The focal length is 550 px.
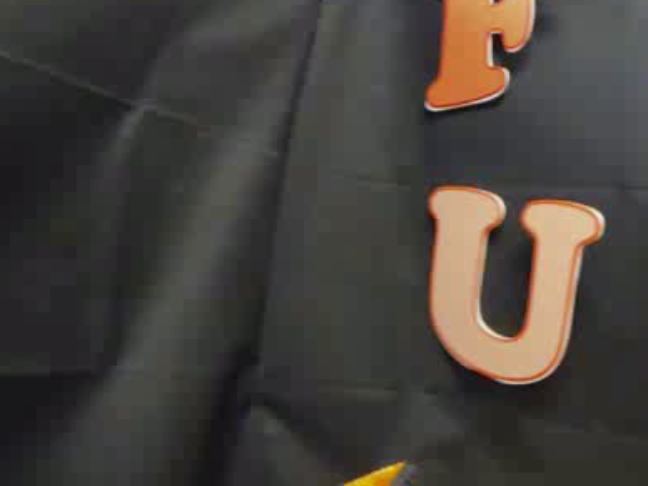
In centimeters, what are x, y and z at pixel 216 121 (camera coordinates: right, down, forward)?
(-20.1, -23.0, 90.6)

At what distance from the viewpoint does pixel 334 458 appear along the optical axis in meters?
0.928

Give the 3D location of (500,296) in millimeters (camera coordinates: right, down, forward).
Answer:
(255, 90, 746)

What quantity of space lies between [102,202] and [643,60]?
0.836 meters

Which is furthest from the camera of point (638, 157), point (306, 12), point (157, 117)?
point (306, 12)

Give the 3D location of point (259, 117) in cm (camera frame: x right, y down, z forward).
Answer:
(-13.4, -25.8, 98.9)

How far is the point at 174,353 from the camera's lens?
0.839 meters

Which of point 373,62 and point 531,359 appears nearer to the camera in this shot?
point 531,359

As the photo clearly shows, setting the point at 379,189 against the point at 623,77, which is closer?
the point at 623,77

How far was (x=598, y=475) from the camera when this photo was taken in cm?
65.2

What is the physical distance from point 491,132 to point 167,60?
1.787 feet

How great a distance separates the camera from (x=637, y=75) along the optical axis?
64.3 centimetres

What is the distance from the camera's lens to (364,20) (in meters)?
1.013

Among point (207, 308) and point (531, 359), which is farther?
point (207, 308)

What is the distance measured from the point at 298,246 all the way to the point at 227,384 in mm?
307

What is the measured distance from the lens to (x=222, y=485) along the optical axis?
895 millimetres

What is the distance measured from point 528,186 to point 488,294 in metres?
0.194

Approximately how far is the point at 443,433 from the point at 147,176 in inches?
26.28

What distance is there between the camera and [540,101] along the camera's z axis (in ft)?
2.436

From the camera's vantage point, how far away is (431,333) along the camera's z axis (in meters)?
0.854

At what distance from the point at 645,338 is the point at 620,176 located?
10.36 inches

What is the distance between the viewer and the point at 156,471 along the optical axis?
0.793 m

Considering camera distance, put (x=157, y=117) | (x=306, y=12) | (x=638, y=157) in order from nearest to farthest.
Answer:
1. (x=638, y=157)
2. (x=157, y=117)
3. (x=306, y=12)
